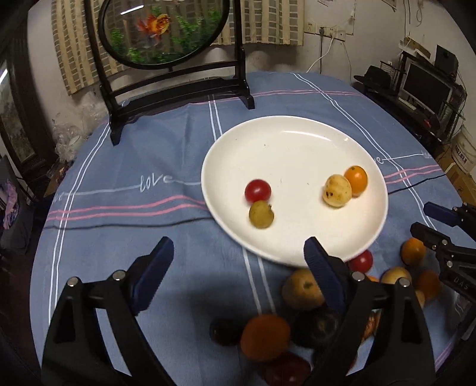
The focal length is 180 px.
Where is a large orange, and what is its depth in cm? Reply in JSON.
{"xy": [265, 337], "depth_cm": 10.2}
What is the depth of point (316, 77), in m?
0.525
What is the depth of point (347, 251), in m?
0.154
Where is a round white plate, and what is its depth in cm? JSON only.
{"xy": [293, 153], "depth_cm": 27.9}
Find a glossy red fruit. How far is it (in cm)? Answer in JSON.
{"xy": [258, 189], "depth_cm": 20.3}
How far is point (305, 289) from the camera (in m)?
0.137
